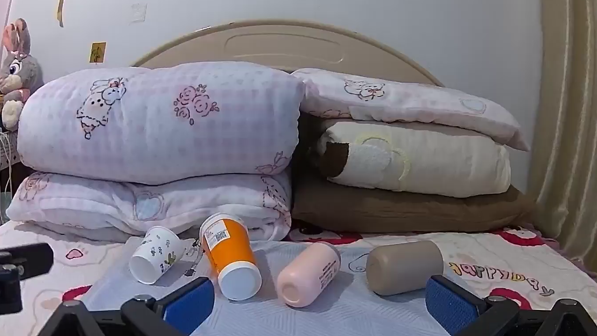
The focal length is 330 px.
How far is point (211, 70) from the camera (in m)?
0.570
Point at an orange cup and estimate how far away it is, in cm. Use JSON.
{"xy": [223, 232], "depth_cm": 48.2}
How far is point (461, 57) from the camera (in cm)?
110.9
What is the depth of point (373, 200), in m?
0.730
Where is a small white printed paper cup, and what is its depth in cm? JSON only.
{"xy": [159, 250], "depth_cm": 45.8}
